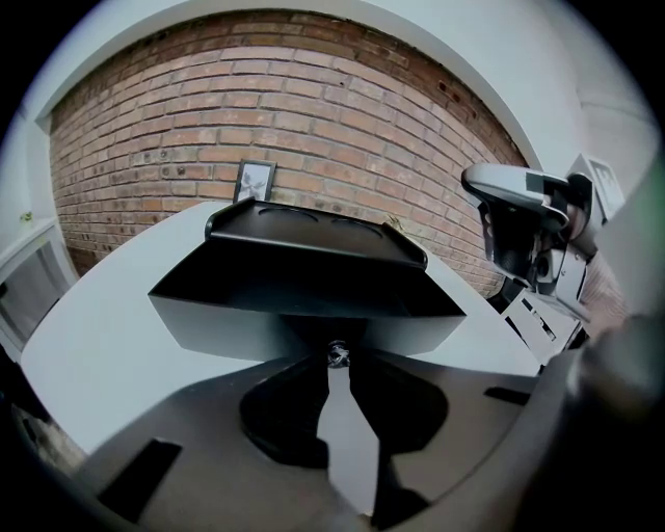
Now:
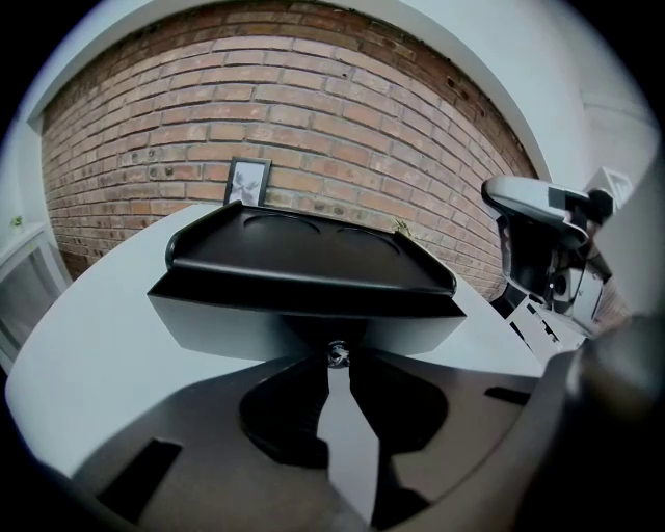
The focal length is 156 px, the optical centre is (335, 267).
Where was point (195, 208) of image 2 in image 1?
[206, 205]
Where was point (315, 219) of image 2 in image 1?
[316, 212]
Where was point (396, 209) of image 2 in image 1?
[390, 206]
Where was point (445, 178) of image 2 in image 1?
[437, 177]
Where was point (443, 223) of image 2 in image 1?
[436, 220]
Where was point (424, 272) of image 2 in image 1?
[400, 251]
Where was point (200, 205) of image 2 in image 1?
[210, 202]
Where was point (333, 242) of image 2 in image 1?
[327, 228]
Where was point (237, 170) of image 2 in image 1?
[245, 171]
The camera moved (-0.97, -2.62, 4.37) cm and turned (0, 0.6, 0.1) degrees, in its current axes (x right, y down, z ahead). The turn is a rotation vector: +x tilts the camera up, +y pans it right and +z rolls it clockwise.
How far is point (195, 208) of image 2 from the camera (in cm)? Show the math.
Same point in image 1: (206, 205)
Lens distortion: too large to triangulate
Depth ≈ 34.0 cm
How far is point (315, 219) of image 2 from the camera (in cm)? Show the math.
Same point in image 1: (316, 212)
Lens distortion: small
Corrected for the turn = (316, 212) rotated by (0, -0.6, -0.1) degrees = (314, 212)
Disparity in y = 212 − 219 = -7 px, too small to triangulate
Depth ≈ 20.6 cm
